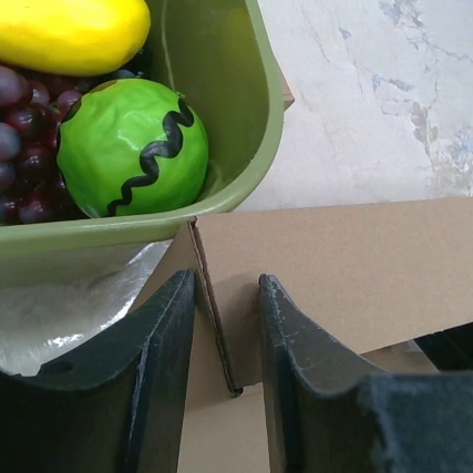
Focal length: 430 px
Question: If objects in the photo were listed from top to bottom, which of the green ball or the yellow mango would come earlier? Answer in JSON.
Answer: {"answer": "the yellow mango"}

Question: Which of the two gets the larger horizontal pixel coordinate, the green ball or the yellow mango? Answer in JSON.
Answer: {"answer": "the green ball"}

Question: Someone sharing the camera's viewpoint is told to glance toward the green ball. With 12 o'clock straight ahead, should they glance nearer 9 o'clock or 3 o'clock? Answer in JSON.
Answer: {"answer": "9 o'clock"}

Question: Would a rightward sideways sweep of the gripper, in the camera's view, be the direction that could clip the yellow mango? Answer in JSON.
Answer: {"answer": "no"}

